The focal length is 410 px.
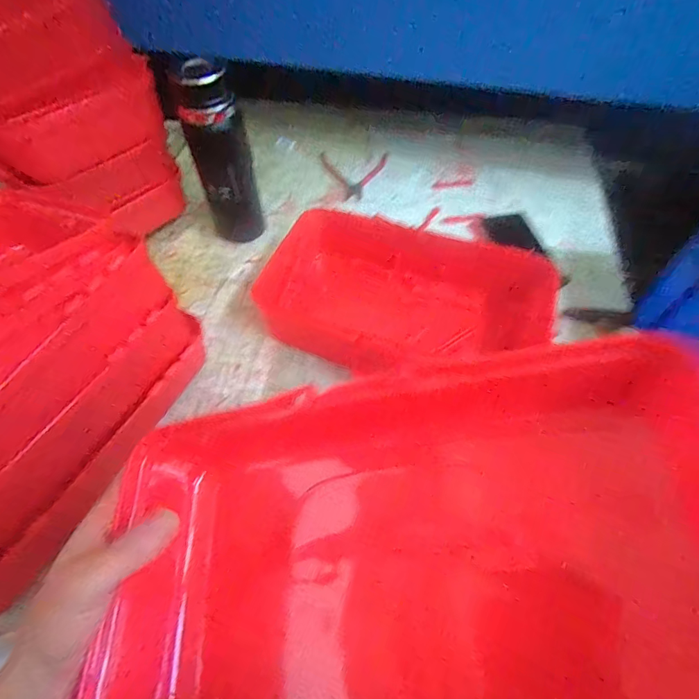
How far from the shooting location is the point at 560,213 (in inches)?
26.51

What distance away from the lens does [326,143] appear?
0.817m

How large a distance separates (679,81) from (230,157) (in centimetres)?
74.1

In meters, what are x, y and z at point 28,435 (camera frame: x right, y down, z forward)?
(-0.263, 0.070, 0.333)

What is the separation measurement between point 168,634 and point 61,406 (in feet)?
0.674

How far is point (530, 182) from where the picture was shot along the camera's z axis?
0.733 metres

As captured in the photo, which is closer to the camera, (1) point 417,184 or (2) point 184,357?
(2) point 184,357

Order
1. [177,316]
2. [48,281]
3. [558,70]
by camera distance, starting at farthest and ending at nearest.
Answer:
[558,70]
[177,316]
[48,281]

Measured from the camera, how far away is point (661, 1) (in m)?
0.643

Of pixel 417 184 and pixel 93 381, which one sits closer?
pixel 93 381

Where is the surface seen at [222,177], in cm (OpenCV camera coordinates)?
(-17.6, -23.8, 56.4)

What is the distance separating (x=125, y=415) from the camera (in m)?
0.407

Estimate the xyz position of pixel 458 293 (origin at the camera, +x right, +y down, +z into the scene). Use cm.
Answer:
(15.4, -7.9, 57.2)

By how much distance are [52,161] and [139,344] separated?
28.3 cm

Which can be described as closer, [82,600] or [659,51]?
[82,600]

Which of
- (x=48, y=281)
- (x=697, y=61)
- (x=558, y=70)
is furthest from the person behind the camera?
(x=558, y=70)

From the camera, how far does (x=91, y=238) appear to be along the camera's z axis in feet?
1.130

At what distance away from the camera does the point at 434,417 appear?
27.2cm

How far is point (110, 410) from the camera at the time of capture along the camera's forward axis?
1.275 feet

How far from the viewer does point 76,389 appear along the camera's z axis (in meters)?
0.355

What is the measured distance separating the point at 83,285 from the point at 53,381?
0.276 ft

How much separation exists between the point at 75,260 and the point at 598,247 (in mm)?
688

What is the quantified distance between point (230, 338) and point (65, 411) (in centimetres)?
23.1
